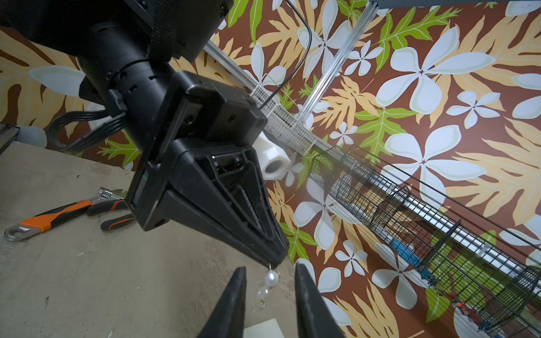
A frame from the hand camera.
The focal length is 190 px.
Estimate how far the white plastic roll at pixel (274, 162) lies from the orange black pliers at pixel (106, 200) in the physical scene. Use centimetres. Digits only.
40.9

